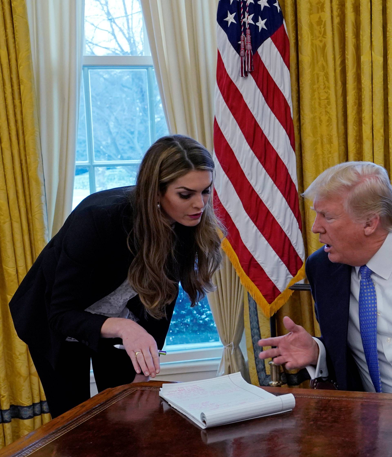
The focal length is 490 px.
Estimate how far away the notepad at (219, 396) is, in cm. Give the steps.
Edge pixels: (159, 391), (294, 406)
Physical size ≈ 36.8 cm
Apparent size = sqrt((294 - 159)^2 + (406 - 391)^2) = 136 px
Depth = focal length * physical size / apparent size = 490 * 36.8 / 136 = 132.6 cm
